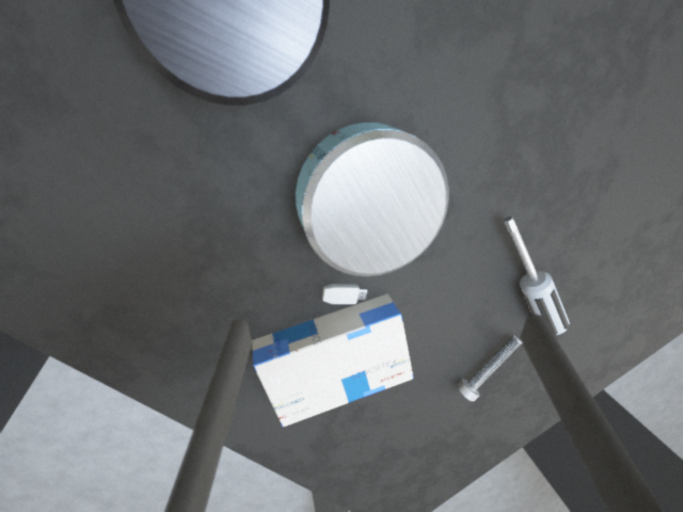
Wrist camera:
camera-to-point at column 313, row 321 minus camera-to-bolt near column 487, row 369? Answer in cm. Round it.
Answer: About -6 cm
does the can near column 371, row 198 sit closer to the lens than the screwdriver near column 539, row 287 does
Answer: Yes
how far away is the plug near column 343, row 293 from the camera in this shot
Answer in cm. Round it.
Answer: About 26 cm
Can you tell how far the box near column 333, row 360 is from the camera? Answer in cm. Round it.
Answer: About 26 cm
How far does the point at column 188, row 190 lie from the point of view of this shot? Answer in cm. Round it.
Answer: About 21 cm
